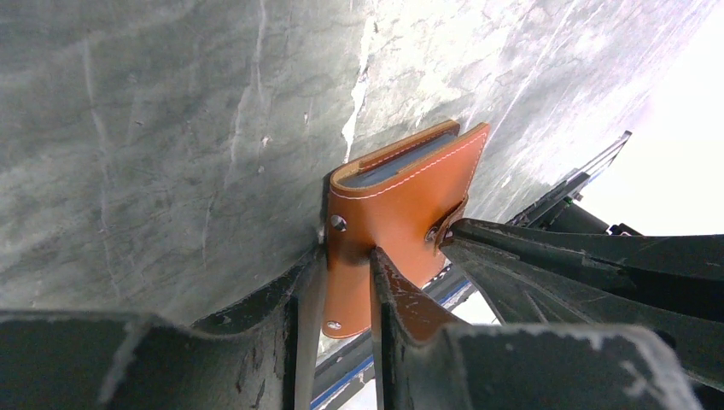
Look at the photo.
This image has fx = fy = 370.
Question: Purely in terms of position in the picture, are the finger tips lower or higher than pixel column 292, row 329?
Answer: higher

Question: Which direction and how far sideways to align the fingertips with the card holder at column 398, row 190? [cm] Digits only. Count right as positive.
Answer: +1.9

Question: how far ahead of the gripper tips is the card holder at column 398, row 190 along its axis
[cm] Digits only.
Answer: 0.8

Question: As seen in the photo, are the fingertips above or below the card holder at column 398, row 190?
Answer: below

